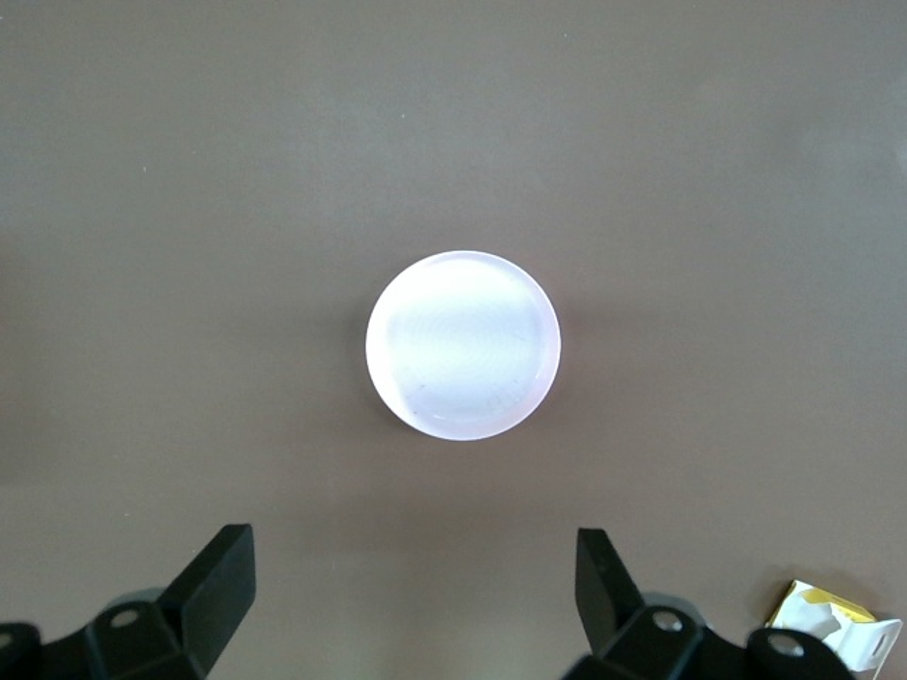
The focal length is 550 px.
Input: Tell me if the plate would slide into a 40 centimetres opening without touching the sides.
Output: yes
